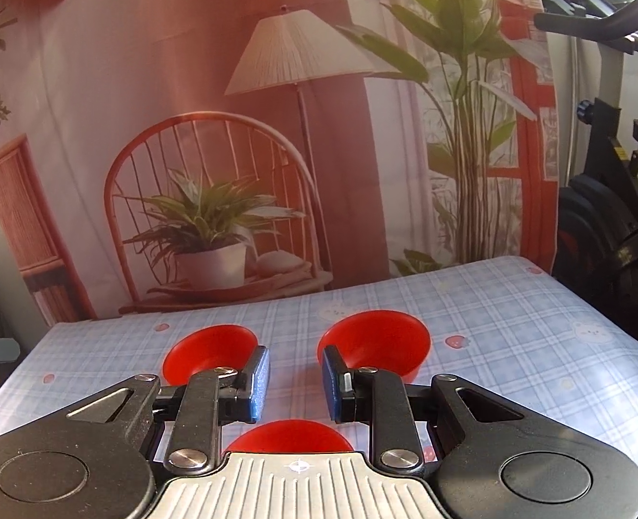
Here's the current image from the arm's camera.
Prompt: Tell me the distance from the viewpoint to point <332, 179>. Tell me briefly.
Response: 24.5 inches from the camera.

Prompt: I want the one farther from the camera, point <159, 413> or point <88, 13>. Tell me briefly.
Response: It would be point <88, 13>.

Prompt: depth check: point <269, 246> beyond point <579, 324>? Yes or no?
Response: yes

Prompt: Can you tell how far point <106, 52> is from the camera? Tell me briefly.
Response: 19.1 inches.

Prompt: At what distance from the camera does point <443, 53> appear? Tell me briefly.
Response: Close to 20.6 inches.

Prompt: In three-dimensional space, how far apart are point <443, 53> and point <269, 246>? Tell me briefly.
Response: Around 18.7 inches, point to point.

